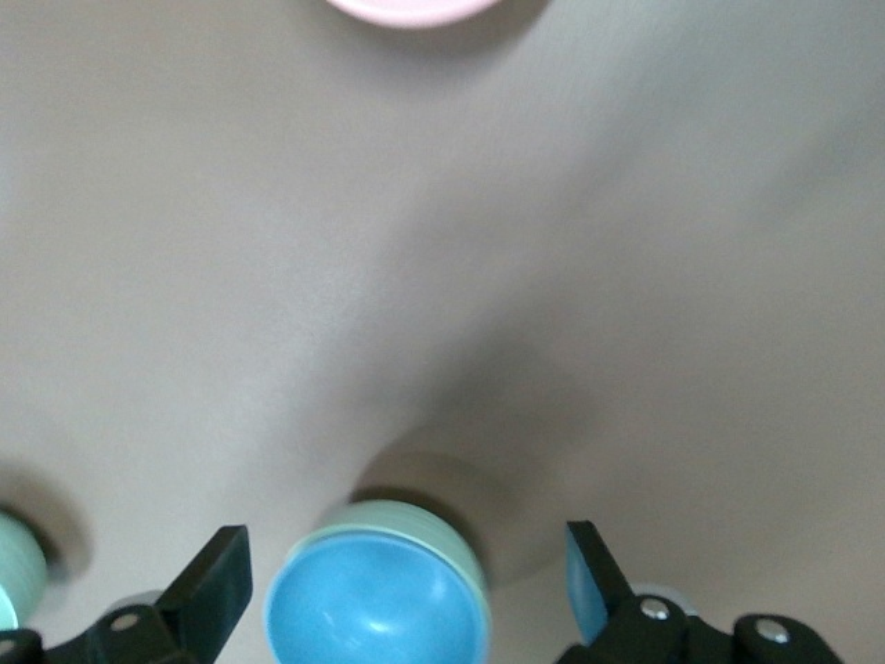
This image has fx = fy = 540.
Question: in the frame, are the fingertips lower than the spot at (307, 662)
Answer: no

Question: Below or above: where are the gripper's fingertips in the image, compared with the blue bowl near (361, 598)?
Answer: above

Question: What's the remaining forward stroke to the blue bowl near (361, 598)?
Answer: approximately 5.3 inches

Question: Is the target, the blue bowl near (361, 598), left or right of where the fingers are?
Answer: left

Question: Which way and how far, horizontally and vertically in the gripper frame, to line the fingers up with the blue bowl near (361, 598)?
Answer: left: 1.5 inches, then down: 4.3 inches

